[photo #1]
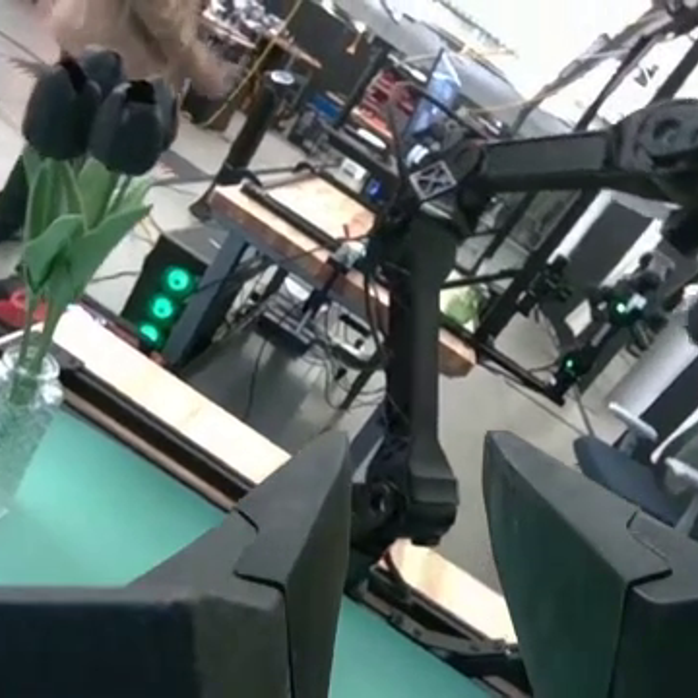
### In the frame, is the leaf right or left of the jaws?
left

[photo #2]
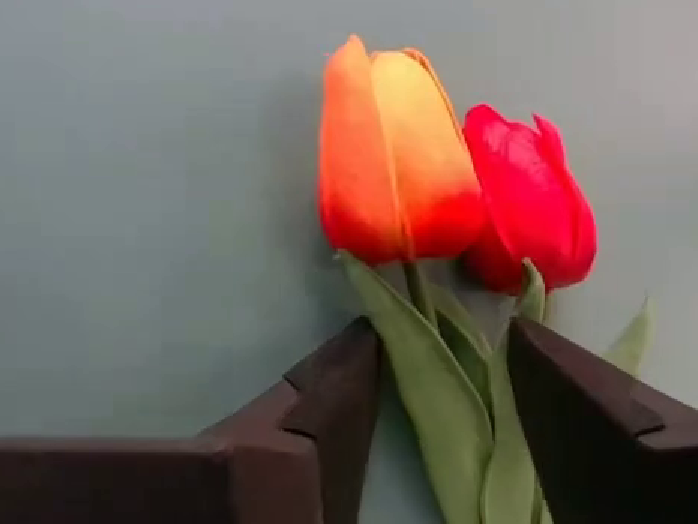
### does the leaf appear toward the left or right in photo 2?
right

